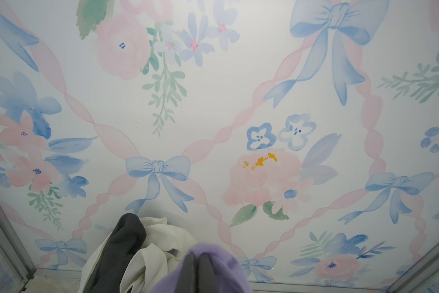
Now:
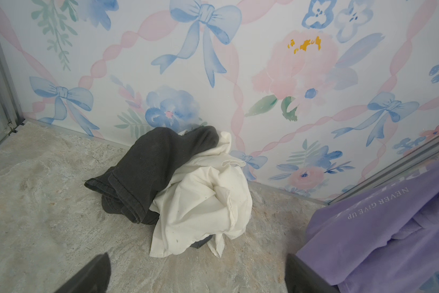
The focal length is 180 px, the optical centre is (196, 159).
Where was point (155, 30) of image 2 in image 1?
[120, 187]
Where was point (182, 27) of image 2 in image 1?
[142, 180]
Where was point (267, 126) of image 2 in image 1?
[259, 229]
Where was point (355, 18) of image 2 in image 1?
[299, 131]
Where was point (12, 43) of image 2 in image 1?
[20, 222]
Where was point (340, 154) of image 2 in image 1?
[364, 237]
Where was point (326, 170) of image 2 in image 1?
[358, 256]
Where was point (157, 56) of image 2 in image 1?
[129, 203]
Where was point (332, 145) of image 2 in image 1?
[348, 230]
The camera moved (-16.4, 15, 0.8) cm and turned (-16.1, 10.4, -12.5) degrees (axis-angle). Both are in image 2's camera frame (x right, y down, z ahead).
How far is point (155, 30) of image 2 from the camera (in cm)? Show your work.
Match in image 1: (120, 187)
Lens distortion: small, but non-square pixels can throw off triangulation
Depth ≈ 37.2 cm
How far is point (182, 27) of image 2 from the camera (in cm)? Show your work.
Match in image 1: (142, 180)
Lens distortion: small, but non-square pixels can throw off triangulation
Depth ≈ 37.1 cm
